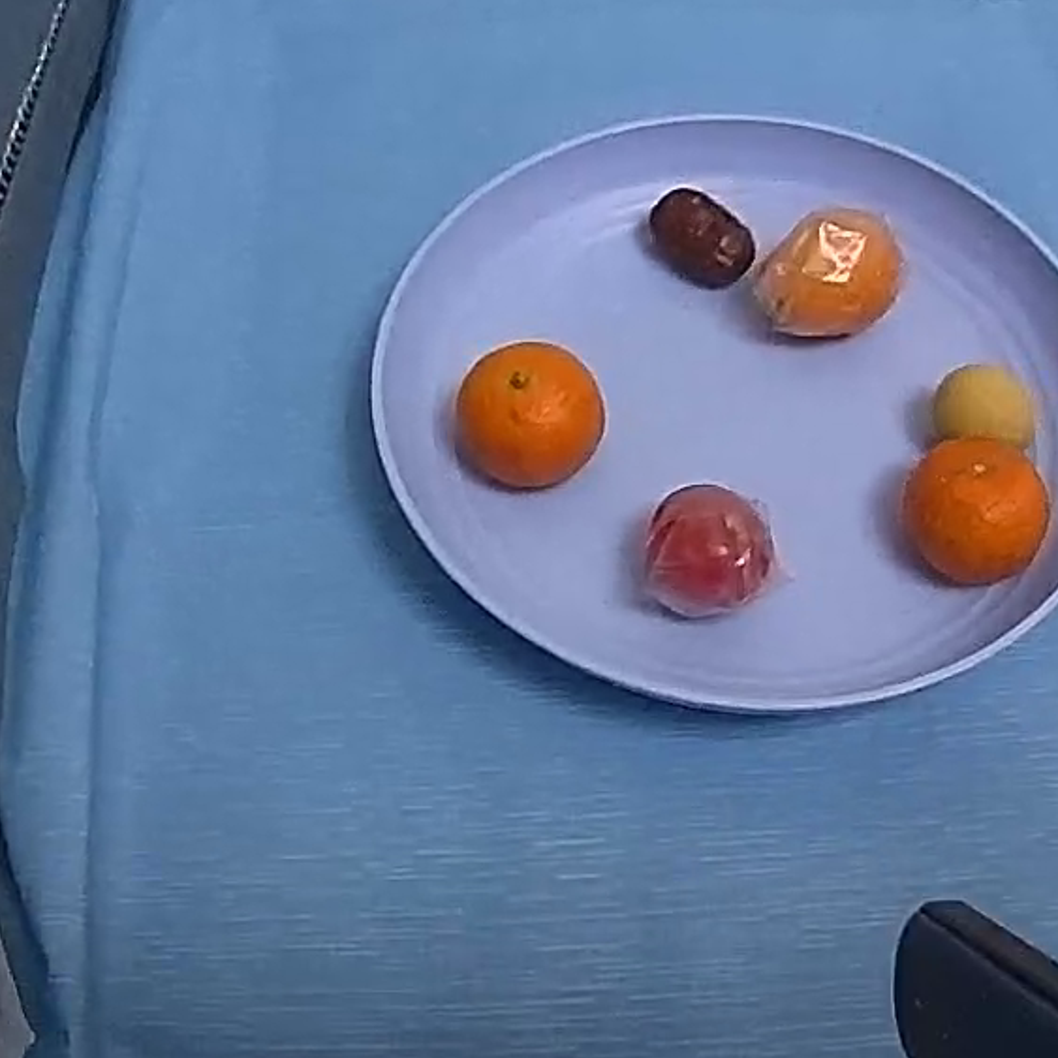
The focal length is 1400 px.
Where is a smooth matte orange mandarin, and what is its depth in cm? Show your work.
Location: (525, 416)
Opposite edges: (453, 416), (604, 416)
Apparent size = 604 - 453 = 151 px
Real size ~ 3.8 cm
Depth = focal length * real size / apparent size = 1400 * 3.8 / 151 = 35.2 cm
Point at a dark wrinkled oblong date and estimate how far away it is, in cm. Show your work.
Location: (694, 239)
Opposite edges: (653, 207), (747, 273)
Apparent size = sqrt((747 - 653)**2 + (273 - 207)**2) = 115 px
Real size ~ 3.3 cm
Depth = focal length * real size / apparent size = 1400 * 3.3 / 115 = 40.2 cm
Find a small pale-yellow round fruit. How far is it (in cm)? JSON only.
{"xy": [981, 408], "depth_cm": 34.4}
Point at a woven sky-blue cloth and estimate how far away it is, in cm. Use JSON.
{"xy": [495, 916], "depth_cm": 30.8}
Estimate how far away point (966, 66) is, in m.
0.444
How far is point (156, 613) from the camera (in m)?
0.352
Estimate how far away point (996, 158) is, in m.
0.420
